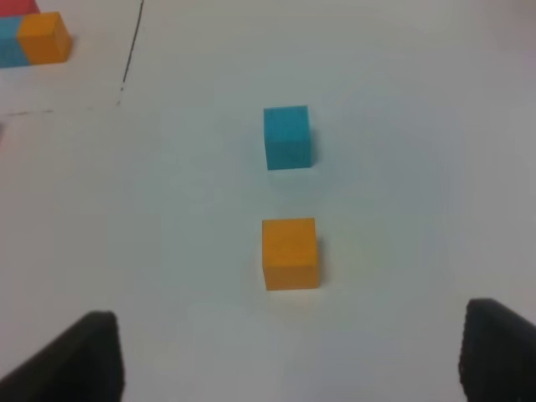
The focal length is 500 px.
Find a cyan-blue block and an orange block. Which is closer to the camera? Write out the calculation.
Cyan-blue block: at (287, 136), depth ≈ 43.3 cm
Orange block: at (291, 254), depth ≈ 36.4 cm
Compare the depths: 36.4 < 43.3
Closer: orange block
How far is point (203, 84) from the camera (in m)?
0.54
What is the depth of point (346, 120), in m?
0.50
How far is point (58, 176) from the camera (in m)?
0.47
